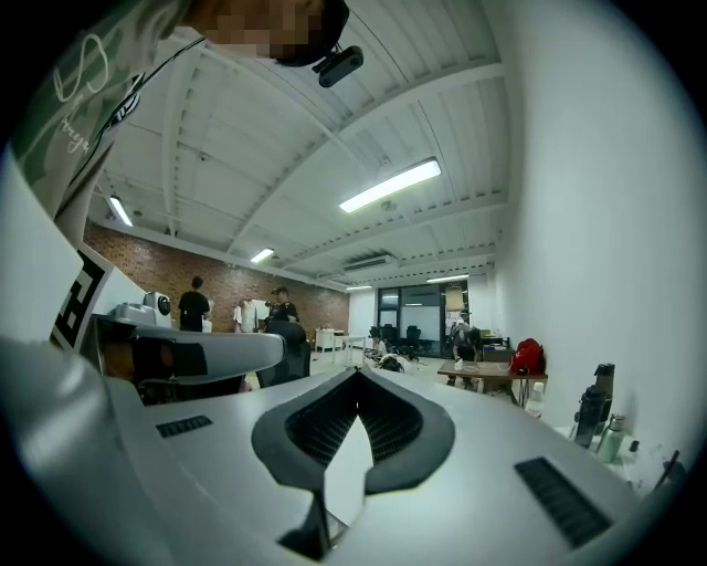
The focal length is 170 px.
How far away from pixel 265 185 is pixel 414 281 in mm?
4633

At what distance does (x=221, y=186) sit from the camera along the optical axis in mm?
1926

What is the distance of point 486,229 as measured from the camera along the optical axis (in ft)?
8.79

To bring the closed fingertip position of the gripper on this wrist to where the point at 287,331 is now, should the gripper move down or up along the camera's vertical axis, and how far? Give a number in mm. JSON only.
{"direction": "down", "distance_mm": 281}

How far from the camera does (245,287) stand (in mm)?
4334

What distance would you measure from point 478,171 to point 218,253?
228.31 inches

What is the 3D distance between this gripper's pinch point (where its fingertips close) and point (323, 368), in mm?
4285

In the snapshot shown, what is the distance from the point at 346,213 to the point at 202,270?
4.04 meters

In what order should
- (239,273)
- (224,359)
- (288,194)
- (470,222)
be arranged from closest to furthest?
(224,359), (288,194), (470,222), (239,273)

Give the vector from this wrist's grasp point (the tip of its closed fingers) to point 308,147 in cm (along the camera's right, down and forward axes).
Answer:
(-53.2, -162.8, 141.8)

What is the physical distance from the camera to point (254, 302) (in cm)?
423.0

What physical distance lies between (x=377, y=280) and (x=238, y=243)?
13.770 ft

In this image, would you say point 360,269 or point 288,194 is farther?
point 360,269

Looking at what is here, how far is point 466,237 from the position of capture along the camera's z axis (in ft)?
10.16

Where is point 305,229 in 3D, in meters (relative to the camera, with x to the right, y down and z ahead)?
(-1.040, -1.180, 3.219)

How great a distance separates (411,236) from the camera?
130.46 inches

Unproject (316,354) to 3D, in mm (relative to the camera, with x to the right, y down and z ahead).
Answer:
(-1319, 2192, 5208)

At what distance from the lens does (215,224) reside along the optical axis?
2863mm

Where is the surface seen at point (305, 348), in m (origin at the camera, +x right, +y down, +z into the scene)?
(-0.434, 0.519, 1.340)

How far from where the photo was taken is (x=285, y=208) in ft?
8.38

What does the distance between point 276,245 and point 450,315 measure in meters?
5.32

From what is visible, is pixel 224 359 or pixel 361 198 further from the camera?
pixel 361 198

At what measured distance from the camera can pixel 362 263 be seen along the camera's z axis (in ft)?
14.14

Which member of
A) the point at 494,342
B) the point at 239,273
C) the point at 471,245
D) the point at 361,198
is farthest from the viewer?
the point at 239,273

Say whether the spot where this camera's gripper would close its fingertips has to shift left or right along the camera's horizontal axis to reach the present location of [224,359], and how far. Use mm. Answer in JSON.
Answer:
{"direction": "left", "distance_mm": 69}

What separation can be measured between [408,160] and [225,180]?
2.52 m
